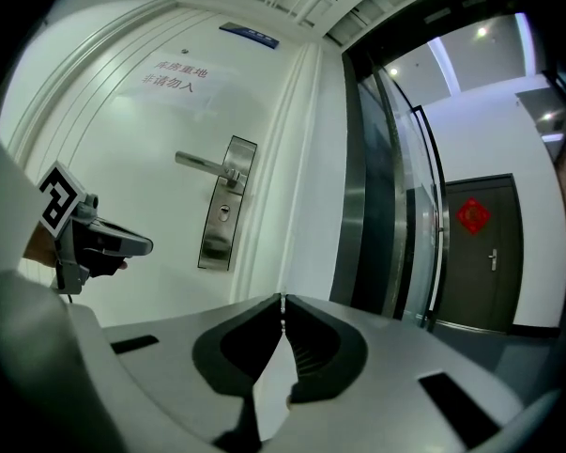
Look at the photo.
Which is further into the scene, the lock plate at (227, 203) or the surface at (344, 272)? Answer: the surface at (344, 272)
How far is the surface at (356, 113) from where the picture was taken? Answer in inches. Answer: 17.9 in
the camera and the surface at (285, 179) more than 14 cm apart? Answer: yep
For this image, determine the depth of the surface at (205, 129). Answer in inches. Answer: 11.6 in
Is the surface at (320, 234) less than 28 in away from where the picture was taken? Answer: yep
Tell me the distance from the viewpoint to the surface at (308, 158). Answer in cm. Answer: 36.2 cm
